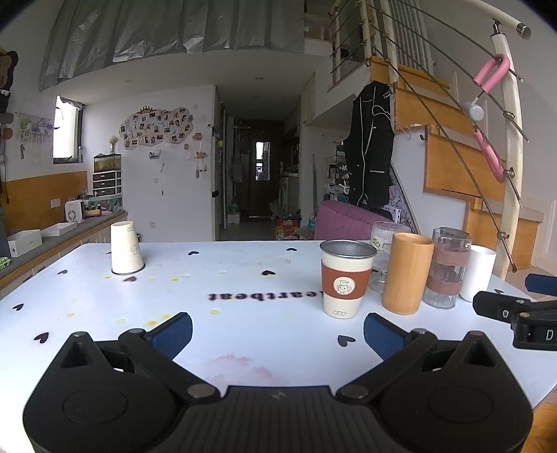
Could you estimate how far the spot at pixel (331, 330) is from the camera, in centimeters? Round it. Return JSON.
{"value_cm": 34}
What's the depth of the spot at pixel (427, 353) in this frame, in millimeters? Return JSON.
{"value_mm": 76}
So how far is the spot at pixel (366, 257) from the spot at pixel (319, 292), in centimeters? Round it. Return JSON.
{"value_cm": 14}
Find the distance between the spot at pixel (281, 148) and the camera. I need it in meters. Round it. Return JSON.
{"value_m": 4.55}
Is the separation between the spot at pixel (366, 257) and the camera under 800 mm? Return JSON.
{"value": true}
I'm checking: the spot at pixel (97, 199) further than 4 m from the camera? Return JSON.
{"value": false}
